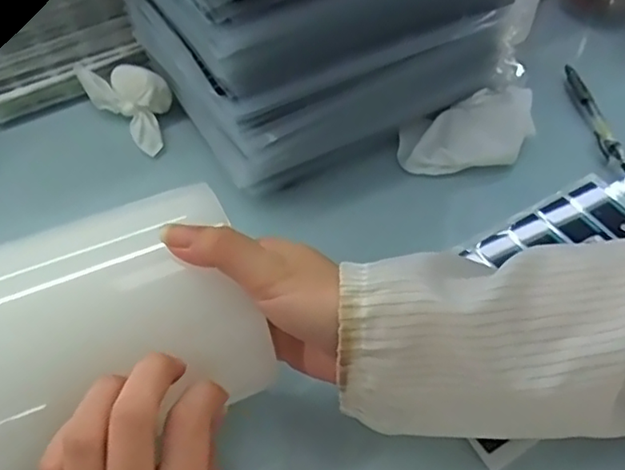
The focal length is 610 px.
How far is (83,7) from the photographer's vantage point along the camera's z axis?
1.787ft

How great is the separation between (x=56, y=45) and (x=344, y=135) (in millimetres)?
272

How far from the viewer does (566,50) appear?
27.74 inches

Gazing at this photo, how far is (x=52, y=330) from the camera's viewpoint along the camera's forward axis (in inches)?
11.99

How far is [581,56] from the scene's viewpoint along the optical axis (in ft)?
2.290

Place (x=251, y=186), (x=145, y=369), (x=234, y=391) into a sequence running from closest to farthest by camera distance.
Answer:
(x=145, y=369) → (x=234, y=391) → (x=251, y=186)

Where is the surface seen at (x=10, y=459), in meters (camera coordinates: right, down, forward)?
(-0.145, 0.108, 0.294)

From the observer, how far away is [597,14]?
0.660 metres

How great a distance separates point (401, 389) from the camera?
0.958ft

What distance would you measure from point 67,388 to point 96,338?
28 millimetres

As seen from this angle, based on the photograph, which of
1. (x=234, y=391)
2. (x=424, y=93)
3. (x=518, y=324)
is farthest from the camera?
(x=424, y=93)

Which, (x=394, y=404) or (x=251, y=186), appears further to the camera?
(x=251, y=186)

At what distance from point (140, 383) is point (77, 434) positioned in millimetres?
30

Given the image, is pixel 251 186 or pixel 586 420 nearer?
pixel 586 420

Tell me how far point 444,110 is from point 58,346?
37.2cm

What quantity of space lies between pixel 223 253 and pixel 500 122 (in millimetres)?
325

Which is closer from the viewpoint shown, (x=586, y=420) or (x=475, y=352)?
(x=475, y=352)

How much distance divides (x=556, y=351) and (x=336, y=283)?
10.8 centimetres

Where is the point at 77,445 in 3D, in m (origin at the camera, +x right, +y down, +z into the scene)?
(-0.093, 0.083, 0.241)

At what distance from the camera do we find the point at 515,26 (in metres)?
0.535

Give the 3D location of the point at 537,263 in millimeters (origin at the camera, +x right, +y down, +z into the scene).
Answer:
(112, 14, 305)

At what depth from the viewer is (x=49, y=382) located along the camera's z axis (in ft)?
0.997

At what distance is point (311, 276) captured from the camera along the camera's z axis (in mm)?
290
